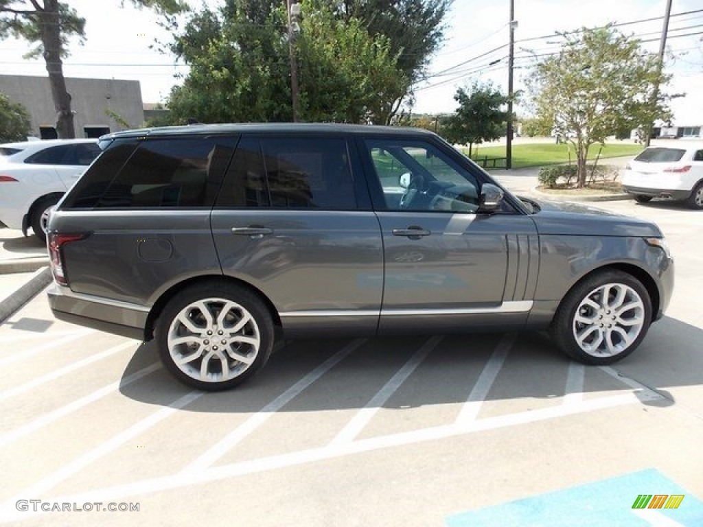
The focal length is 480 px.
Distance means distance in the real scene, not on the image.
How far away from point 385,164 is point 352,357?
159 cm

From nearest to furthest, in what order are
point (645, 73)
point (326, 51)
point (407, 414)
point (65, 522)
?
point (65, 522)
point (407, 414)
point (645, 73)
point (326, 51)

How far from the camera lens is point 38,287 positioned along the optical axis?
5.93m

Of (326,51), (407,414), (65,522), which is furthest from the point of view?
(326,51)

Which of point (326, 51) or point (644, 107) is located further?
point (326, 51)

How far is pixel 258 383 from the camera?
359 centimetres

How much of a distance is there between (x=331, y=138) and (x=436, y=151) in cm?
79

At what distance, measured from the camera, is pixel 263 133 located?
133 inches

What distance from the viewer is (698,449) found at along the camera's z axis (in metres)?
2.76

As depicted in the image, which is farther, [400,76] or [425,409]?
[400,76]

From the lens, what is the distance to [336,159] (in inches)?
134

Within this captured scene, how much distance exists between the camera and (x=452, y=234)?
3.37 metres

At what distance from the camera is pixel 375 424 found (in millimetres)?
3051

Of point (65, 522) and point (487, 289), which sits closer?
point (65, 522)

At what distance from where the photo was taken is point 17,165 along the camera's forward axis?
7387 millimetres

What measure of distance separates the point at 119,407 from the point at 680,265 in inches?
286

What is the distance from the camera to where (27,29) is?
62.8 ft

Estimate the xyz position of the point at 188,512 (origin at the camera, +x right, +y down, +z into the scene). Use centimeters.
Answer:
(-79, 120, 233)

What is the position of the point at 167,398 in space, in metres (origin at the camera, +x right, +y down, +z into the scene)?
(-1.29, 0.95, 3.40)

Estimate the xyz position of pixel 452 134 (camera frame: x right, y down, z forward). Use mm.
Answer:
(5642, -7259, 27125)

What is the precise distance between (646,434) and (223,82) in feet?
53.7

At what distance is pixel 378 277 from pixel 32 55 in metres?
23.0

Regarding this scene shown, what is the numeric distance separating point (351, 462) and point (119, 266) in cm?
197
